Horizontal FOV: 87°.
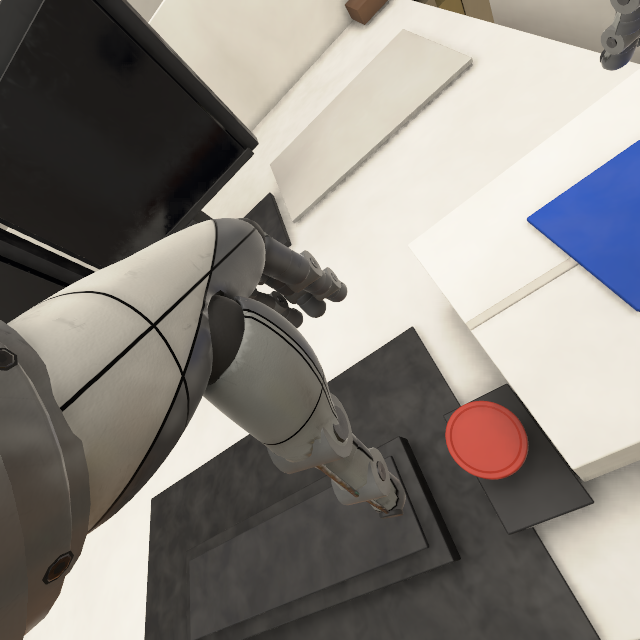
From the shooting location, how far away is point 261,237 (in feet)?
0.428

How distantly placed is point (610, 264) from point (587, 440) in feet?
0.469

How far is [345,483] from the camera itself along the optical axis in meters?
0.122

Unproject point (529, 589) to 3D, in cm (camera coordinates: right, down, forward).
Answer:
(21.9, 28.2, 35.1)

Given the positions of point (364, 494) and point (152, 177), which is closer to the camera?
point (364, 494)

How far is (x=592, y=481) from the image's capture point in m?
0.359

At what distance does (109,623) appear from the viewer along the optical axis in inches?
28.65

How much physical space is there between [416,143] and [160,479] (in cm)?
98.8

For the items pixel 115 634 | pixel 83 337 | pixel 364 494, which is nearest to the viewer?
pixel 83 337

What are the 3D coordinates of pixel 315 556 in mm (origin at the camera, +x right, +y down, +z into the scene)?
(-6, 328, 466)

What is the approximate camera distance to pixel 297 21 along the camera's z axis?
1.161m

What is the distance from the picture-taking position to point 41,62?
57.5 cm

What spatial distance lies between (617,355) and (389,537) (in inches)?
12.82

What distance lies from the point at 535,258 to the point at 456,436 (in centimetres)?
20.5

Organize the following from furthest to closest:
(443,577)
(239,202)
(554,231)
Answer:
1. (239,202)
2. (443,577)
3. (554,231)

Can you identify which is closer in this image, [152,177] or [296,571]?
[296,571]

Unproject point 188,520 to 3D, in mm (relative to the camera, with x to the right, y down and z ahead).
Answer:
(-273, 416, 697)

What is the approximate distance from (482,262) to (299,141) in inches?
35.02

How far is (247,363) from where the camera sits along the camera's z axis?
0.085 metres

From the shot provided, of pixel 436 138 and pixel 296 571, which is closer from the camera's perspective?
pixel 296 571

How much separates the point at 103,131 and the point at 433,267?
704 millimetres

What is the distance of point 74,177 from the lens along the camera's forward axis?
0.714m

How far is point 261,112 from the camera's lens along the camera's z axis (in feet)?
4.377
